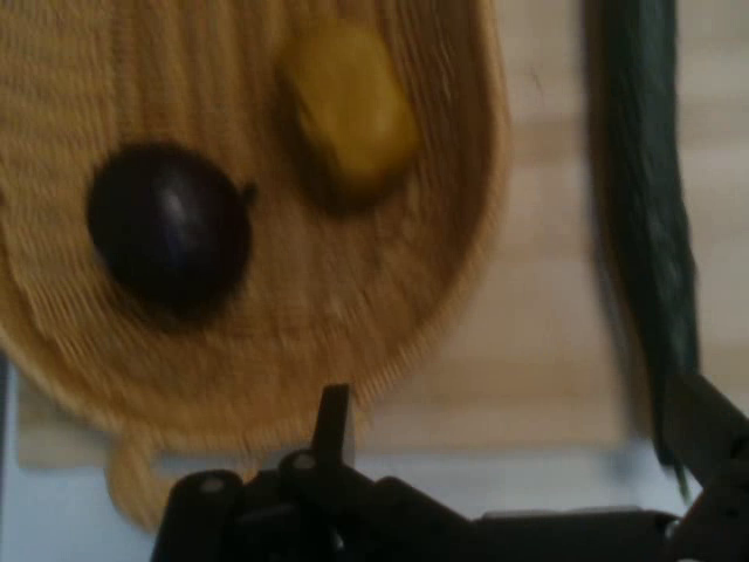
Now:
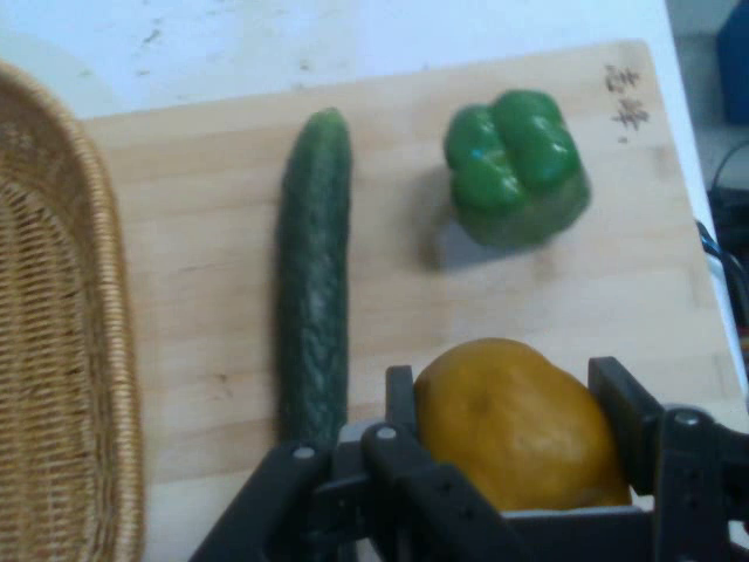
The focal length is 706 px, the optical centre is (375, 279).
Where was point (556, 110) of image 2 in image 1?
out of view
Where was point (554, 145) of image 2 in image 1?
out of view
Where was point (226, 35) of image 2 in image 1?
out of view
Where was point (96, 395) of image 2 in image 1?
[415, 81]
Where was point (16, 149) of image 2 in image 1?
out of view
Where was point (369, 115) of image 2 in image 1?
out of view
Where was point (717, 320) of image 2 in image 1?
out of view
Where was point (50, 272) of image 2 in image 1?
out of view
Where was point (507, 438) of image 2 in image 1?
out of view
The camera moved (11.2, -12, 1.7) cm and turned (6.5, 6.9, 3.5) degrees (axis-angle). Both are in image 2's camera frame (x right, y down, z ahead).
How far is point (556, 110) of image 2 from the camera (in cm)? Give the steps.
In image 1: out of view, so can't triangulate
Depth ≈ 33.7 cm
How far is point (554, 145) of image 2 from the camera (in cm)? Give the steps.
In image 1: out of view, so can't triangulate
Depth ≈ 32.3 cm
